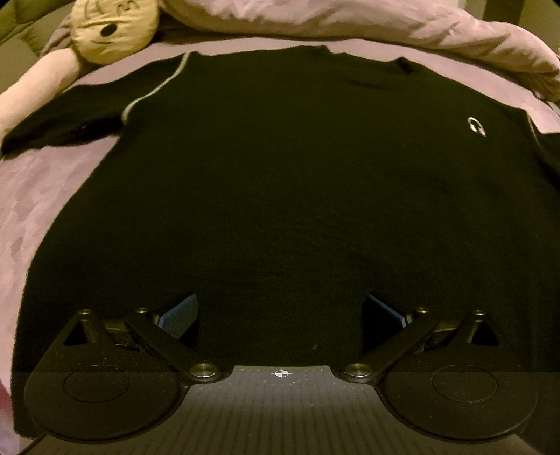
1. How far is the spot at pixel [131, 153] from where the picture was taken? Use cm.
Around 22 cm
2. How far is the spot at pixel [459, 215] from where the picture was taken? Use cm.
Around 18 cm
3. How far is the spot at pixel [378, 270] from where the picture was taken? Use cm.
Around 15 cm
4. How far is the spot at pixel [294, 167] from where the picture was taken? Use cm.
Around 20 cm
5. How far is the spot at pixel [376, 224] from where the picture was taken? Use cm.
Around 17 cm
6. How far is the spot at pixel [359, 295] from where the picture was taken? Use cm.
Around 14 cm
